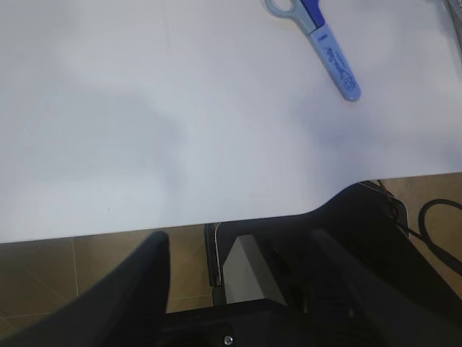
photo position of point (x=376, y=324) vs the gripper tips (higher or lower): Lower
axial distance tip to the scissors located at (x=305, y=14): 0.220 metres
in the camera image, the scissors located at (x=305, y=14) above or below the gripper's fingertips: Above
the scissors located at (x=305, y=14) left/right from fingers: Right 0.058 metres
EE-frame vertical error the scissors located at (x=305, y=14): Up 0.081 metres
